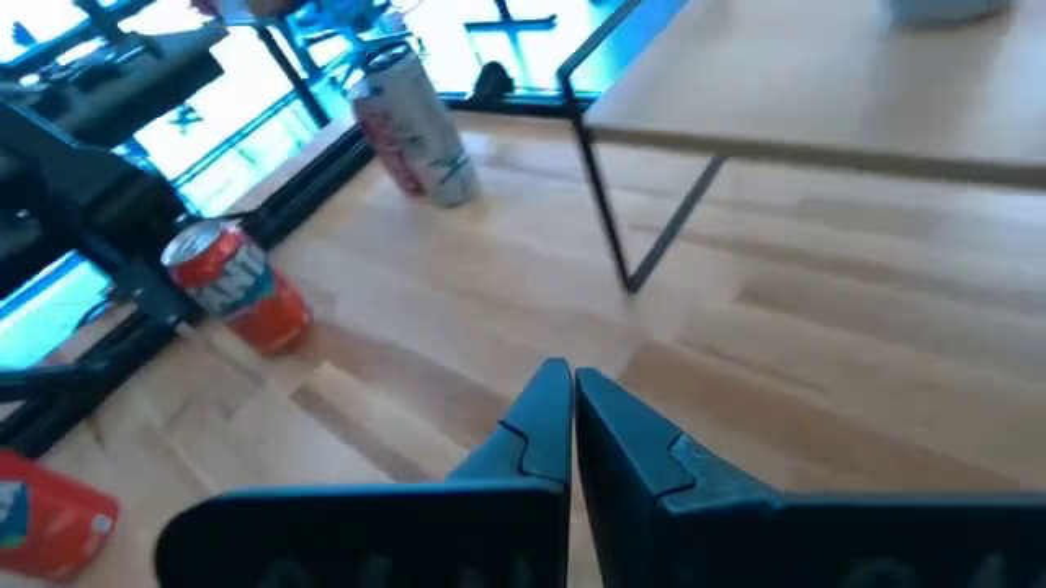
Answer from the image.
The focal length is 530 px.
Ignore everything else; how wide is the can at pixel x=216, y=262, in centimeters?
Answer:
~6.5cm
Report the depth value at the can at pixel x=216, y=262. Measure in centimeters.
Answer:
~41.4cm
